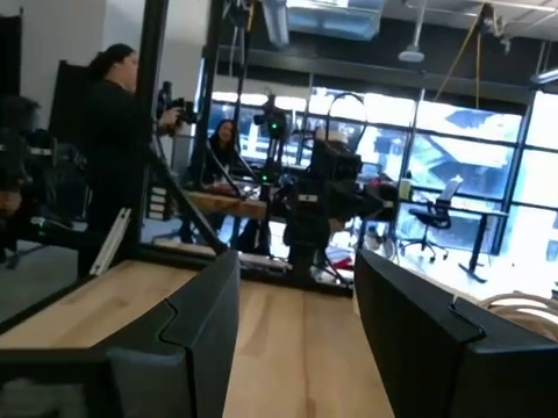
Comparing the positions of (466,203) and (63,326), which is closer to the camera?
(63,326)

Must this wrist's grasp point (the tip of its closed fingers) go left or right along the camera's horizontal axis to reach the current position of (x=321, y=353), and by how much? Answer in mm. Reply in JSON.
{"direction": "right", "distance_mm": 52}

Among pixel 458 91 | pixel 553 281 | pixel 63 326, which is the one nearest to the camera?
pixel 63 326

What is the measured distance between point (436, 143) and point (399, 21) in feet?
4.83

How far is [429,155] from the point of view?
449.9cm

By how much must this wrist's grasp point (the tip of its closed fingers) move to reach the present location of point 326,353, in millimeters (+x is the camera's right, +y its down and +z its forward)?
(58, 187, 428)

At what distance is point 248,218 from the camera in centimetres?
186.3

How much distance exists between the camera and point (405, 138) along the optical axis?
449.8 centimetres

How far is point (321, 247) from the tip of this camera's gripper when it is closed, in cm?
68.0

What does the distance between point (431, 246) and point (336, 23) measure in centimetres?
282.8

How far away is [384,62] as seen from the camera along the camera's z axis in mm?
4414

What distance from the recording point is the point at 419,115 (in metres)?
4.46

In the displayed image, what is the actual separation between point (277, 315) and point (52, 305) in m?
0.34

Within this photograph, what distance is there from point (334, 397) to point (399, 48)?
4.65 meters

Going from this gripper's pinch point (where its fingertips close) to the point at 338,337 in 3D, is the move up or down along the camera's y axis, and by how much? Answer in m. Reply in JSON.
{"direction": "down", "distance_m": 0.182}

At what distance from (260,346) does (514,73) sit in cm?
497.7

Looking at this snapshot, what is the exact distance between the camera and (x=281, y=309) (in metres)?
0.67

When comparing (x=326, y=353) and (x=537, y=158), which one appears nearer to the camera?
(x=326, y=353)

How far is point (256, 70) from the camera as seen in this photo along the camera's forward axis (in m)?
4.48

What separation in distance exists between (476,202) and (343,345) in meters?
4.53

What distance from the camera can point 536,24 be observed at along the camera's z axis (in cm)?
408.2

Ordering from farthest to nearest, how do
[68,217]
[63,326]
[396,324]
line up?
[68,217] → [63,326] → [396,324]

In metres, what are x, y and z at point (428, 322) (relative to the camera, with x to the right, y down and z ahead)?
(0.027, 0.020, 0.069)

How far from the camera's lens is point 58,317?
1.686ft

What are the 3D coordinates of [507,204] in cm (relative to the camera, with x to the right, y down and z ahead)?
(267.1, -4.8, 445.9)

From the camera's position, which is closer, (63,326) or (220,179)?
(63,326)

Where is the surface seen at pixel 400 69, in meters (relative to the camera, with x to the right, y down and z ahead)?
(1.411, -1.630, 4.414)
